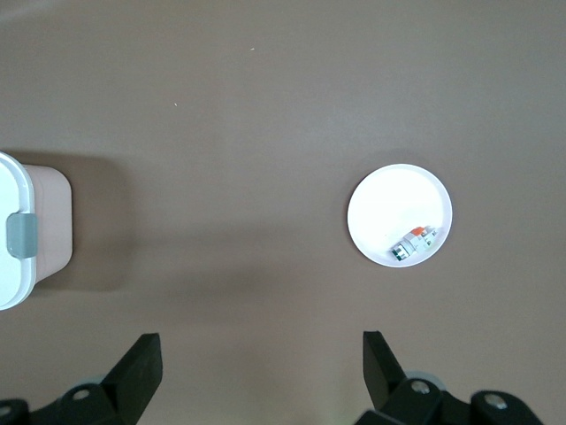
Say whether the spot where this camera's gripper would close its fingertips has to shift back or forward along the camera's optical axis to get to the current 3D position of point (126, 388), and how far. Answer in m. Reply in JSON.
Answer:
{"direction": "back", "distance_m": 0.047}

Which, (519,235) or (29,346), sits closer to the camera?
(519,235)

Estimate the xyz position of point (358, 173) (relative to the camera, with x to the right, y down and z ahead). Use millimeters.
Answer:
(133, -73, 618)

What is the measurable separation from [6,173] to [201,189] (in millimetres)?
282

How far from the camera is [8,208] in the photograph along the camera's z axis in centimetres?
48.1

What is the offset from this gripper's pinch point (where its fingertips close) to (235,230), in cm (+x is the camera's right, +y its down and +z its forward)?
(-8.1, -2.9, 47.2)

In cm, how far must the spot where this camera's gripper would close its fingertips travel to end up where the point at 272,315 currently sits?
50.8

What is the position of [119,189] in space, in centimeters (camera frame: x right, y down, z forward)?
(-30.7, -4.6, 63.3)

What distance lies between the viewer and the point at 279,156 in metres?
0.618

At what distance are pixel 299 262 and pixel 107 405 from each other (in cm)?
54.8

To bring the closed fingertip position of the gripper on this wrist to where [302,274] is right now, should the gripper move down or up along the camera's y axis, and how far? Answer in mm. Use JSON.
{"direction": "down", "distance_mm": 55}

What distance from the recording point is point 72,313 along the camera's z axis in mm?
666

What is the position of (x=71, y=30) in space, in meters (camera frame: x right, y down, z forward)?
(-0.380, -0.326, 0.603)

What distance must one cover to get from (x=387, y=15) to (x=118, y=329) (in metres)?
0.764

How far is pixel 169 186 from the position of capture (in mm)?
630

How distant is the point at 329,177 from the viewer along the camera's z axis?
62.0 cm

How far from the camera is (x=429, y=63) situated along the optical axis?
59.1 centimetres

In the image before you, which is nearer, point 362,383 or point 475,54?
point 475,54

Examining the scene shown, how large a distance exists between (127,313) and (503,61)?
0.827 m

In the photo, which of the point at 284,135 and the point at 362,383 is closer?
the point at 284,135

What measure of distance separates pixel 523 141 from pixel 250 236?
0.517 meters

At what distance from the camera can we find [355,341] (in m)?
0.654

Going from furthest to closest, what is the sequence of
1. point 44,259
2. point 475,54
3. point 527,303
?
point 527,303
point 475,54
point 44,259

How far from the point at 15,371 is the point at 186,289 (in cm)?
39.4

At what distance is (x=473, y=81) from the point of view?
1.945 feet

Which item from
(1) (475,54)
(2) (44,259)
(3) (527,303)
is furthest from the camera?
(3) (527,303)

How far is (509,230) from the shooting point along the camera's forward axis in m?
0.621
